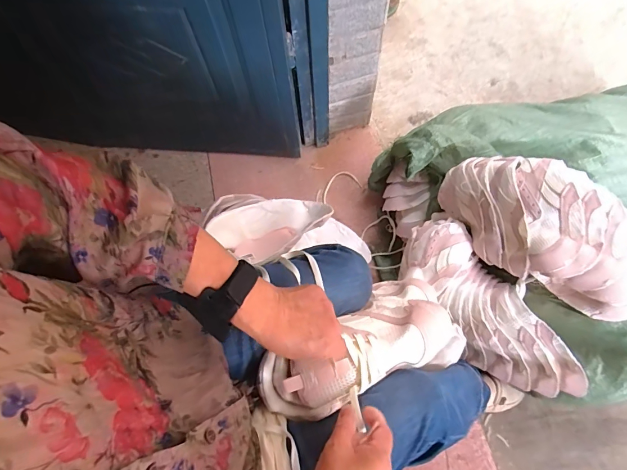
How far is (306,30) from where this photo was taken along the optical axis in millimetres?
717

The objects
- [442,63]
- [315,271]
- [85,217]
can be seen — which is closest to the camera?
[85,217]

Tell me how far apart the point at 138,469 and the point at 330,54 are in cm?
81.8

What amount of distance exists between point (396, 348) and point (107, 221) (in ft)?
1.098

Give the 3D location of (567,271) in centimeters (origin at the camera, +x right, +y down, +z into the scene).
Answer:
(41.5, 6.0, 58.3)

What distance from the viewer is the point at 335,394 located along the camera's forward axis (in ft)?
1.359

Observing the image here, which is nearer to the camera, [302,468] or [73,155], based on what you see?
[73,155]

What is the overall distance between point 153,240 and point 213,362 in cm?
15.9

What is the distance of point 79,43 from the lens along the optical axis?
2.314 ft

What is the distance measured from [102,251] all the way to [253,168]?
79.8cm

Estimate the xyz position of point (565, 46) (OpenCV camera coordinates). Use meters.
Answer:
(0.924, -0.688, 1.305)

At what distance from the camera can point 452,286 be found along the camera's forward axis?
0.692 m

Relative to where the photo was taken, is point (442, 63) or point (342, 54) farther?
point (442, 63)

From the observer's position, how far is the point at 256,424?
1.364 ft

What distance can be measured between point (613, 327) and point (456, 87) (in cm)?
88.4

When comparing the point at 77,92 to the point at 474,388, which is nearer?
the point at 474,388

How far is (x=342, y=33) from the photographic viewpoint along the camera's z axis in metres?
0.770

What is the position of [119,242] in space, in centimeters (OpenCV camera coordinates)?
(-15.0, 0.5, 27.5)

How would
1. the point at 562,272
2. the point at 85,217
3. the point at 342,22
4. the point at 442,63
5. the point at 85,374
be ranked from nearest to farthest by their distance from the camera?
the point at 85,374 → the point at 85,217 → the point at 562,272 → the point at 342,22 → the point at 442,63

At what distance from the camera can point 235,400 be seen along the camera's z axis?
14.43 inches

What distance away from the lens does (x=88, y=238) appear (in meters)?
0.274

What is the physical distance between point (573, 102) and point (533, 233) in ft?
1.377

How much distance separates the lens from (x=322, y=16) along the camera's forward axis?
2.314 ft
